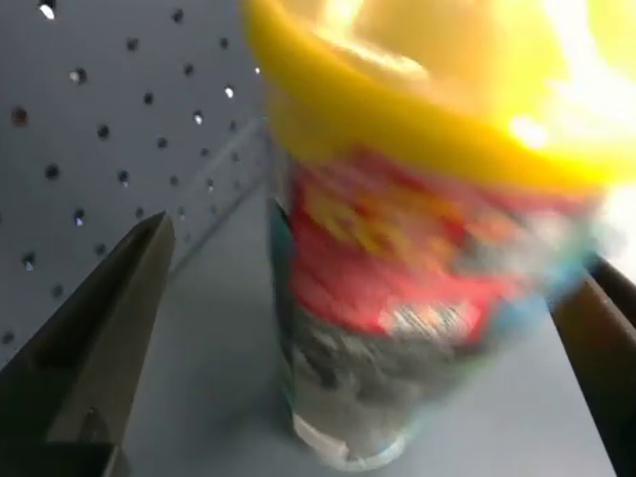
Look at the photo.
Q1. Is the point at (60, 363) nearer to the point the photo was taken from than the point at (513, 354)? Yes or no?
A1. Yes

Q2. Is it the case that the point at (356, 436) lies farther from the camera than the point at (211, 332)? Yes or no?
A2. No

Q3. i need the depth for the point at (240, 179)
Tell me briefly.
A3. Roughly 304 mm.

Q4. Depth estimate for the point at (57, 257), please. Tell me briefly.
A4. Estimated at 191 mm.

